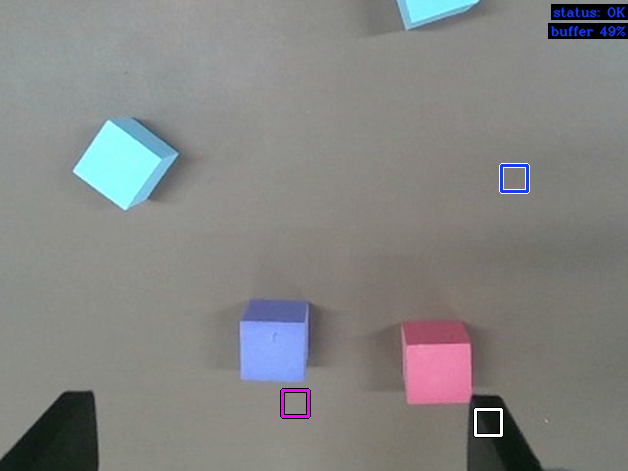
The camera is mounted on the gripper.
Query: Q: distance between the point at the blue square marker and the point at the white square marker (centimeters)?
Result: 50.8
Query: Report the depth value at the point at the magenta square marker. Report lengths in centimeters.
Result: 67.8
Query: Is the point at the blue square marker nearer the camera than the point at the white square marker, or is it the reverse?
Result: point at the white square marker
